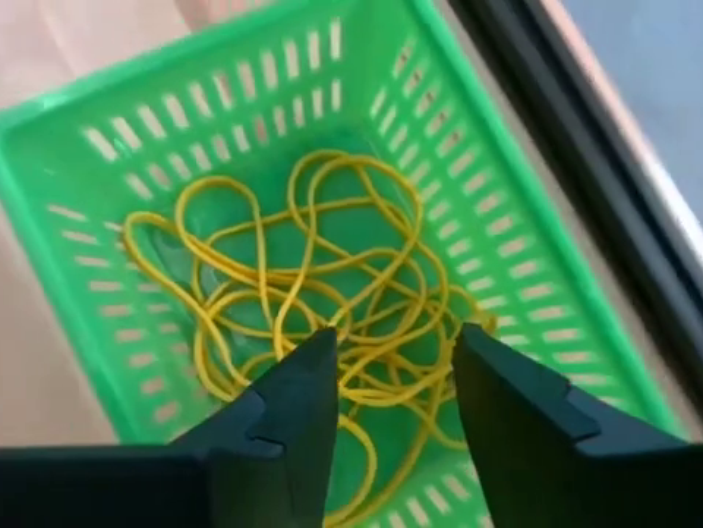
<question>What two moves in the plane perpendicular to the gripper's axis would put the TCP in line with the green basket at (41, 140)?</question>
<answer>8.4 centimeters left, 4.4 centimeters up</answer>
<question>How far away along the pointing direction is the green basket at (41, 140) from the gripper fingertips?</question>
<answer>roughly 1.6 centimeters</answer>
